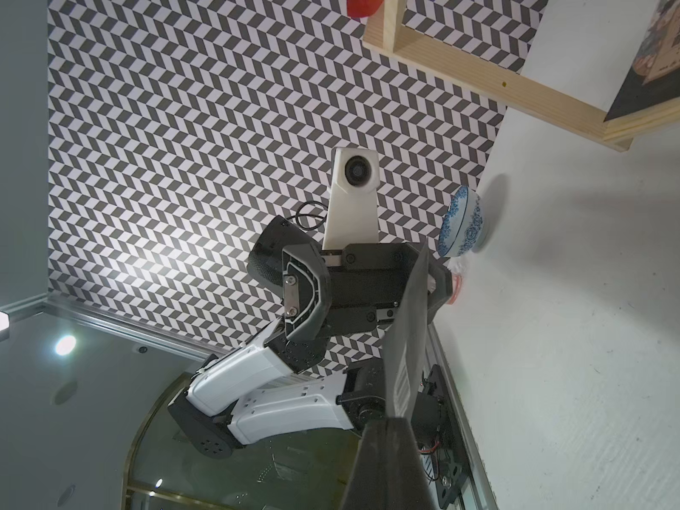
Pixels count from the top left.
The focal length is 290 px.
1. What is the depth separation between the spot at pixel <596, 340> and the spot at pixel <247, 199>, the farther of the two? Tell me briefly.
by 461 millimeters
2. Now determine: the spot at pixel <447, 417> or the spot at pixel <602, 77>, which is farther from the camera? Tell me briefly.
It's the spot at pixel <447, 417>.
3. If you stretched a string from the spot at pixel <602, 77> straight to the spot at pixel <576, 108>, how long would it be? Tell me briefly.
It's about 83 millimeters.
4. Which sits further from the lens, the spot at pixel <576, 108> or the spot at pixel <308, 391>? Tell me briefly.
The spot at pixel <308, 391> is the more distant one.
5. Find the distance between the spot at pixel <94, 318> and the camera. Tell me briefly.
Approximately 751 millimeters.
